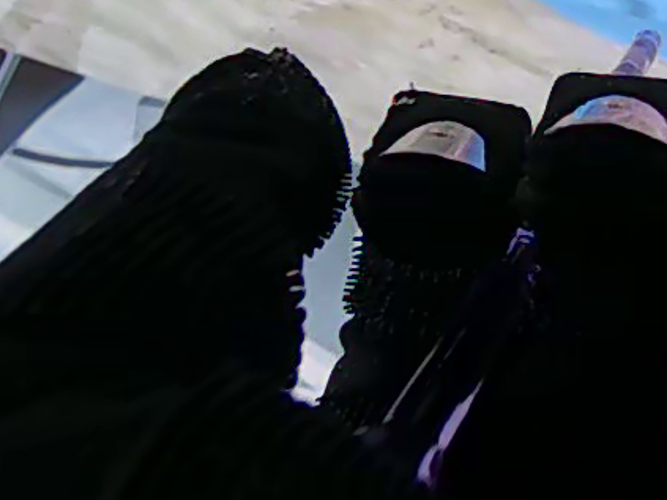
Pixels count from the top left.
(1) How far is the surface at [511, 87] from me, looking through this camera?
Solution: 313 mm
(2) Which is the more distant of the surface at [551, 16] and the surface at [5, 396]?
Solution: The surface at [551, 16]
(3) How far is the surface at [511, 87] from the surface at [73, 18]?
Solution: 270 mm
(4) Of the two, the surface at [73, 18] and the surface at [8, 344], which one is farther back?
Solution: The surface at [73, 18]
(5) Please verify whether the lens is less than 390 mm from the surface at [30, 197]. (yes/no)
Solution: No
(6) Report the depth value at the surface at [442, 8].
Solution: 277 mm
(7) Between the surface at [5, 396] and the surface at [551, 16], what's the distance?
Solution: 210 mm
